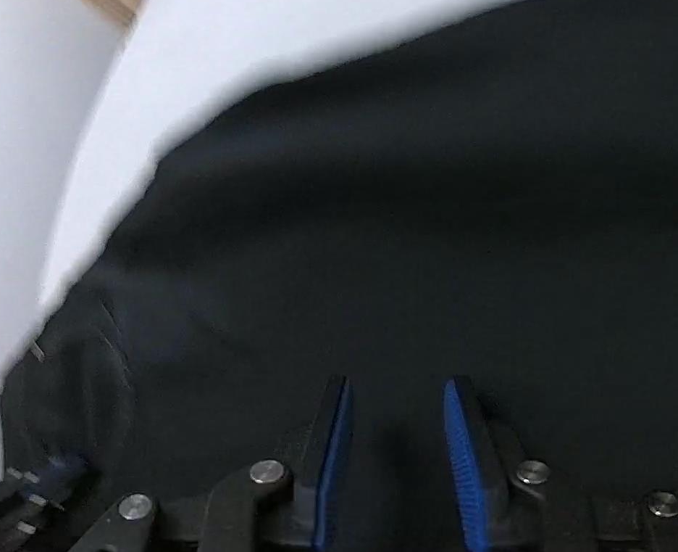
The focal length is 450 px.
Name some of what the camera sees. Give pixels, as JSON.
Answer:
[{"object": "pants", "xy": [540, 207]}]

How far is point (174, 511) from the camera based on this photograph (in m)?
0.071

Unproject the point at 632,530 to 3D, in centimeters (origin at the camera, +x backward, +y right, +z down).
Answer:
(-5.5, 4.9, 4.5)

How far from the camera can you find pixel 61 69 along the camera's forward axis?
5.198 ft

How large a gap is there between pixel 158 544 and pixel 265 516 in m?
0.021

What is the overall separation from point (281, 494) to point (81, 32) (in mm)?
2495

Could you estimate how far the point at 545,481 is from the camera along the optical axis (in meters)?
0.071

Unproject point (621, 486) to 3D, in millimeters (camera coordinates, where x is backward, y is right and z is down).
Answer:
(-97, 78, 61)

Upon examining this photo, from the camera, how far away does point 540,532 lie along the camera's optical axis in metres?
0.058

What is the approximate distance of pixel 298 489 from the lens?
0.251ft

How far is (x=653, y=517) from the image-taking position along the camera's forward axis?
0.055 m

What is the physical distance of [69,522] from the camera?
186 millimetres

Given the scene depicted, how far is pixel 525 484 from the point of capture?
2.78 inches

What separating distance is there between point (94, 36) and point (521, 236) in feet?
8.199

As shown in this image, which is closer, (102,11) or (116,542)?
(116,542)
